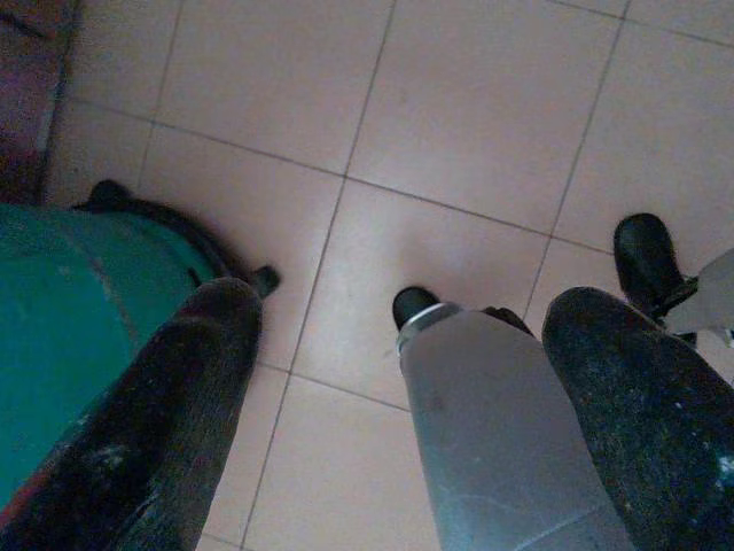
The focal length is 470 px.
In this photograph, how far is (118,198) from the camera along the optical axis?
0.634 m

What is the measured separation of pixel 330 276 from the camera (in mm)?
638

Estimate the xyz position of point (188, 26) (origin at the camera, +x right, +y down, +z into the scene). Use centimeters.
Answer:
(-24.1, -32.5, 60.9)

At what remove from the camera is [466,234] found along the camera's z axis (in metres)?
0.611

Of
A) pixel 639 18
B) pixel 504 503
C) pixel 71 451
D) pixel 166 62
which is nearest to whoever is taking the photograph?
pixel 71 451

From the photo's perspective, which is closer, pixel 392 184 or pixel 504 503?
pixel 504 503

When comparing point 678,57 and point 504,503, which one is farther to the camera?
point 678,57

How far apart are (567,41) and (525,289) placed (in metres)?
0.313

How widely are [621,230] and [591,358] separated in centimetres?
49.8

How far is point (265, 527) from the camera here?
2.242 feet

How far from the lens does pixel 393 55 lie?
58.9 cm

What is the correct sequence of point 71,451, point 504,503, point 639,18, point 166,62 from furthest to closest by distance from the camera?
point 166,62, point 639,18, point 504,503, point 71,451

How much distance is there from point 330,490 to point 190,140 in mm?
529

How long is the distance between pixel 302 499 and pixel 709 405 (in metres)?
0.698

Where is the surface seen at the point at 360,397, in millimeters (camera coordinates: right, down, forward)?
(-14, 174, 641)

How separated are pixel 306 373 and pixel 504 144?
0.409 metres

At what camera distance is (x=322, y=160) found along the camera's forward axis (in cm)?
61.7

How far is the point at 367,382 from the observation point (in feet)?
2.093

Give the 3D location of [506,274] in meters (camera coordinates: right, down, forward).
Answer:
(0.178, 0.003, 0.605)

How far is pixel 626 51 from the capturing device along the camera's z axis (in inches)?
22.28

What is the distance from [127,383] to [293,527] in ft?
2.342

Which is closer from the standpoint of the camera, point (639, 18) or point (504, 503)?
point (504, 503)

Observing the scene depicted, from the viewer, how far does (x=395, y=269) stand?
0.625 metres
